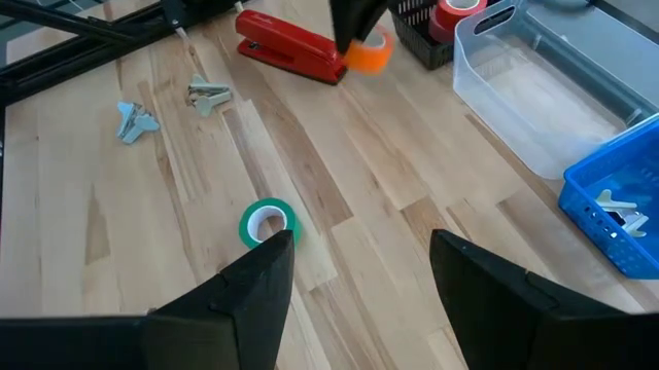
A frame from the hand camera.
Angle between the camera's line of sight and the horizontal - 61 deg
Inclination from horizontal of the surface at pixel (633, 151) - 78 deg
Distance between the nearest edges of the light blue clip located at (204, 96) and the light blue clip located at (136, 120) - 5.7 centimetres
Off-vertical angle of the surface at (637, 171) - 87 deg
